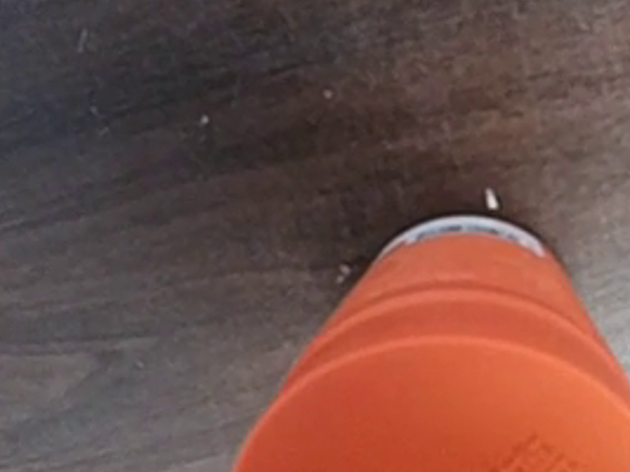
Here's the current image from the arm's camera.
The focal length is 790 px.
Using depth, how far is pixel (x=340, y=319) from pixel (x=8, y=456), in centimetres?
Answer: About 15.8 cm
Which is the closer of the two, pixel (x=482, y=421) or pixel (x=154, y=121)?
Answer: Pixel (x=482, y=421)
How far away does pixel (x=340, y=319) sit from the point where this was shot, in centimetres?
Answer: About 10.7 cm
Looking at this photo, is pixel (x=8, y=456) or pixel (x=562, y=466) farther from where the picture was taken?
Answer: Pixel (x=8, y=456)
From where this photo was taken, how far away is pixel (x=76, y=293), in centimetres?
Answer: About 20.7 cm
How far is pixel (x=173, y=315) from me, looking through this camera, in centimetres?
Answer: About 20.1 cm
